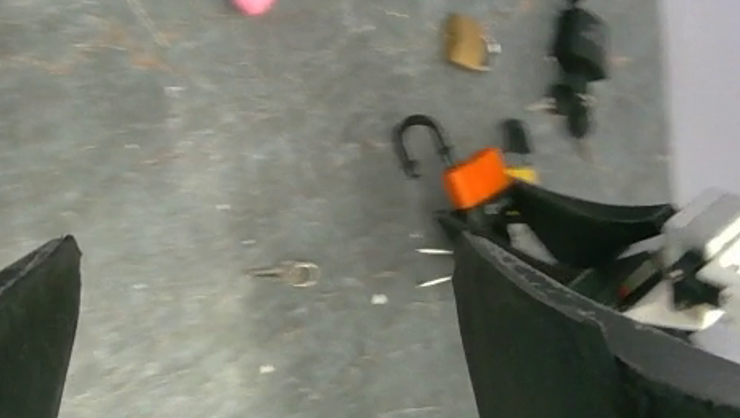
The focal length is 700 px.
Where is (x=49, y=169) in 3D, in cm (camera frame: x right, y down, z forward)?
(-14.9, -1.8, 30.7)

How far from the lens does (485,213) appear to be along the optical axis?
467 millimetres

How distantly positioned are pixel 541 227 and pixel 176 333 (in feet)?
0.810

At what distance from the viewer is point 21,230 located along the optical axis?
0.977 feet

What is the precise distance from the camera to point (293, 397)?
412 millimetres

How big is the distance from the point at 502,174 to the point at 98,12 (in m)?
0.273

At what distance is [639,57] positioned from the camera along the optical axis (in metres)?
0.745

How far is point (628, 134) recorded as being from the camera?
72.2 centimetres

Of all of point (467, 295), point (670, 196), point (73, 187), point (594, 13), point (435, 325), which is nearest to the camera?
point (467, 295)

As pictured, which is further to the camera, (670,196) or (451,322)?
(670,196)

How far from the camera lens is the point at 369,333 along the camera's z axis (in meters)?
0.459

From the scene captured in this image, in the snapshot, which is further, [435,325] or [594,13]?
[594,13]

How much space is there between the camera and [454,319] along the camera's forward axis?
1.706 feet

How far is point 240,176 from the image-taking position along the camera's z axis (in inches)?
15.16

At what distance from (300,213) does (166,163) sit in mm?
94

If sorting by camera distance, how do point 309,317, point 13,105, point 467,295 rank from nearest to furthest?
point 467,295
point 13,105
point 309,317

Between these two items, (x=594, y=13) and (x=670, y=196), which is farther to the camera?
(x=670, y=196)

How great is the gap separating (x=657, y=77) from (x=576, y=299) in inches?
28.73

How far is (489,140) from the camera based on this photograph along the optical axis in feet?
1.822

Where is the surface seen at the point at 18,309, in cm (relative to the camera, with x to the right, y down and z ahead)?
(-5.6, 1.6, 10.5)

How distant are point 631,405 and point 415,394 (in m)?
0.422

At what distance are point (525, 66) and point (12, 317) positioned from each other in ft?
1.770

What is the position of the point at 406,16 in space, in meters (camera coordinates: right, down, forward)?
(0.024, -0.135, 0.488)
